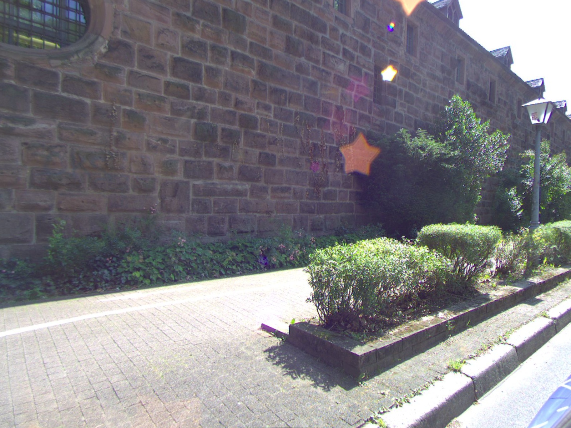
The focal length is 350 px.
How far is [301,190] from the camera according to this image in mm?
9647

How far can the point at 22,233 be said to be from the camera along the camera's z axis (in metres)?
5.70

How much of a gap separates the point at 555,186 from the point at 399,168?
13531 millimetres

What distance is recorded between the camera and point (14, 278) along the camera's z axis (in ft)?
16.9

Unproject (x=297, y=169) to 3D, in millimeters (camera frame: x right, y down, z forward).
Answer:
(337, -1164, 9597)

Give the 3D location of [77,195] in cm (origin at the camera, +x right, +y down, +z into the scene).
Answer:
(-362, -30, 618)

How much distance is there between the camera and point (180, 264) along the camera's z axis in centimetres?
606

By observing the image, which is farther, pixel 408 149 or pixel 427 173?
pixel 427 173

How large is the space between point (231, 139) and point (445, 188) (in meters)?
7.50

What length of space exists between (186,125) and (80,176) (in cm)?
227

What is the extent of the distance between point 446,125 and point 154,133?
1045 centimetres

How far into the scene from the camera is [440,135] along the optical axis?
12635mm

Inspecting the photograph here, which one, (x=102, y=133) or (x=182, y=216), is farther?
(x=182, y=216)

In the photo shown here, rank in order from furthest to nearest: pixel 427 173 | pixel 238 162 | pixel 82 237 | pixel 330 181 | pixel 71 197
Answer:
pixel 427 173 > pixel 330 181 > pixel 238 162 > pixel 71 197 > pixel 82 237

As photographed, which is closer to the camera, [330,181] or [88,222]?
[88,222]

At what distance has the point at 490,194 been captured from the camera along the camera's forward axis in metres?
18.7

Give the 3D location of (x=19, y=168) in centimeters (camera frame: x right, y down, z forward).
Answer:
(-423, -70, 566)

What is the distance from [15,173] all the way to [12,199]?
1.32 ft

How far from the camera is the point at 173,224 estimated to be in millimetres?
7368

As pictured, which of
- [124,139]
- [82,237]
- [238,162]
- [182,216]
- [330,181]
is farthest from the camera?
[330,181]

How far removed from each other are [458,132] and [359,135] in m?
3.71

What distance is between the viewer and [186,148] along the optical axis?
293 inches

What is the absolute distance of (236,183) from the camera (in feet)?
27.2
